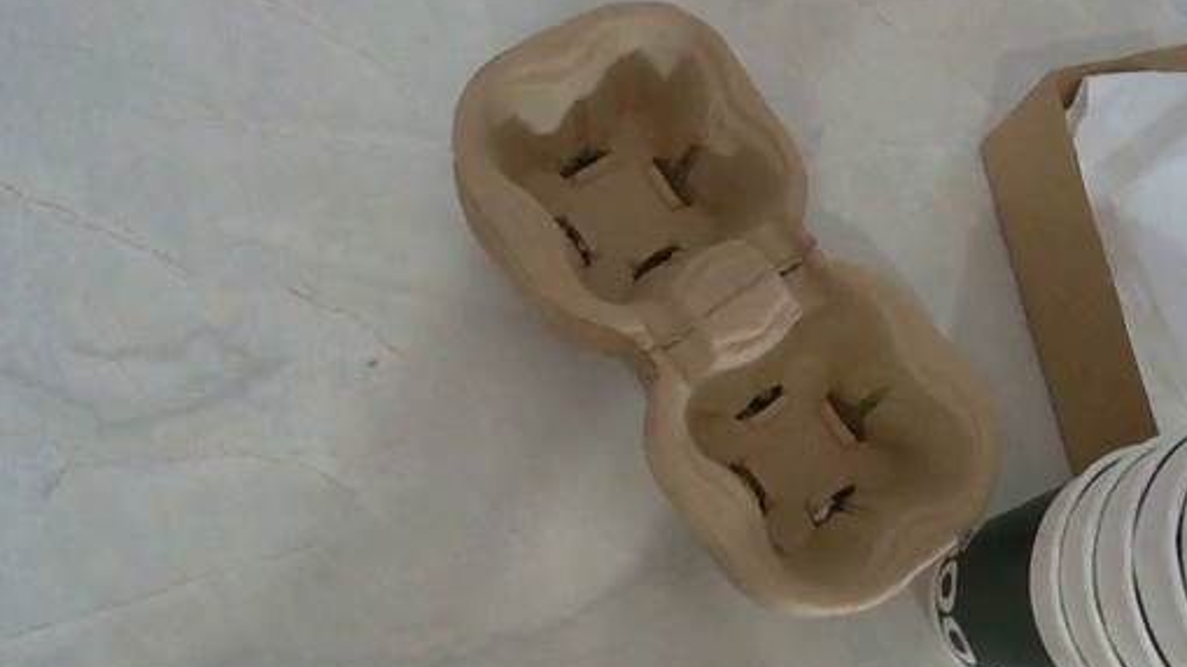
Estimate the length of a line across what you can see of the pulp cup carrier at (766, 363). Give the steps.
Actual size ≈ 21.7 cm
Edge pixels: (521, 42), (924, 571)
Size in pixels = sqrt((924 - 521)^2 + (571 - 42)^2) = 665 px
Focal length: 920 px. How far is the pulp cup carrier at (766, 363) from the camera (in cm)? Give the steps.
Depth = focal length * actual size / size in pixels = 920 * 21.7 / 665 = 30.0 cm
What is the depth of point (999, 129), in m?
0.398
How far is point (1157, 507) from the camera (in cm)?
22.2
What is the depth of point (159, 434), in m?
0.321
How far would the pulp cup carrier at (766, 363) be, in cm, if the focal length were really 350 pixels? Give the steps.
Depth = focal length * actual size / size in pixels = 350 * 21.7 / 665 = 11.4 cm
